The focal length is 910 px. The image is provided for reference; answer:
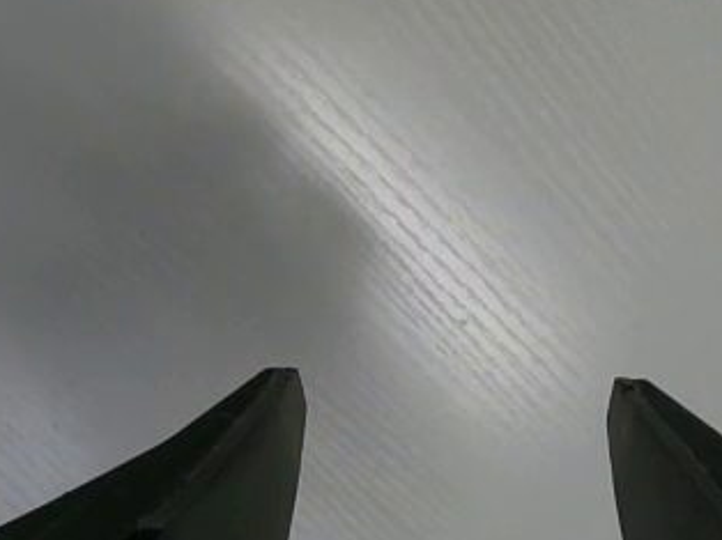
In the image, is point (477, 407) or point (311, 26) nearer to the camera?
point (311, 26)

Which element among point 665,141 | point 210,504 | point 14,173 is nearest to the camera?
point 210,504

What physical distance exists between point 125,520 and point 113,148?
7.43 inches

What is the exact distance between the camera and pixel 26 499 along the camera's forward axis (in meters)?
0.275

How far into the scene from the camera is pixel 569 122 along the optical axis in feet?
0.918

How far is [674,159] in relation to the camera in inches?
11.27

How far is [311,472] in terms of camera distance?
285mm

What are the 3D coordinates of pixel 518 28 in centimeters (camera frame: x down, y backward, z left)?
(-7.4, -27.3, -4.8)

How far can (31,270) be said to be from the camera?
26.6 centimetres

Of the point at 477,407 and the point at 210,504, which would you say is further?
the point at 477,407

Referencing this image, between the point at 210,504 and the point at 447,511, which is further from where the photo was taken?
the point at 447,511

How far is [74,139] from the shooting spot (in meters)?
0.262

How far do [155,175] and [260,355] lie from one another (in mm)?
61

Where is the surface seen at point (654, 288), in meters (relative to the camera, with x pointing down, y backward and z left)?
(0.006, -0.292, -0.097)

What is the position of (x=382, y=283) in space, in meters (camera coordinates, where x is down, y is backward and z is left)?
(0.004, -0.279, -0.007)

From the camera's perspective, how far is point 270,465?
0.434 ft

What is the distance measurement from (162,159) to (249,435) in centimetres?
16.2

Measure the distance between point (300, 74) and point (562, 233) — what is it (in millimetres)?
95

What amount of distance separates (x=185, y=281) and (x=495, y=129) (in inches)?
4.08

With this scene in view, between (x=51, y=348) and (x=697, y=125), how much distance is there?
0.210 metres

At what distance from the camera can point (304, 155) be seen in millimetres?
271

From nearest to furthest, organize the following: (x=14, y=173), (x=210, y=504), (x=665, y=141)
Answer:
(x=210, y=504) < (x=14, y=173) < (x=665, y=141)

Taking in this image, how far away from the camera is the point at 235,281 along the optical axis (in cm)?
27.4
